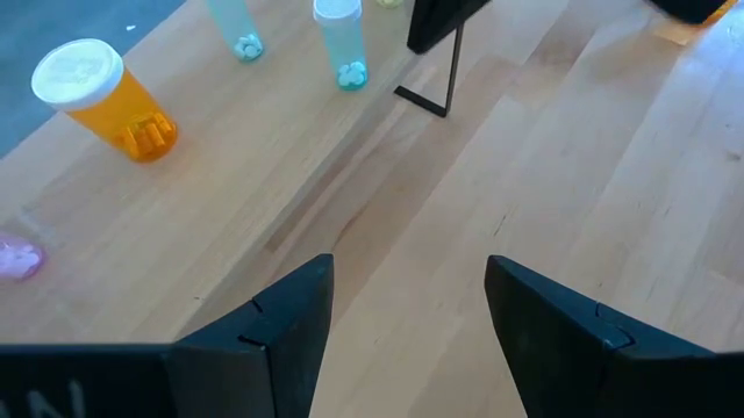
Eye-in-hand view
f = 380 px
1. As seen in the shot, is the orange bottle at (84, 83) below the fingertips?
no
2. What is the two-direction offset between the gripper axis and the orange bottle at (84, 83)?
left: 16.8 centimeters, up: 5.2 centimeters
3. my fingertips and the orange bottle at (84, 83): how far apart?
21.1 centimeters
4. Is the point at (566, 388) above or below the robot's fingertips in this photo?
below
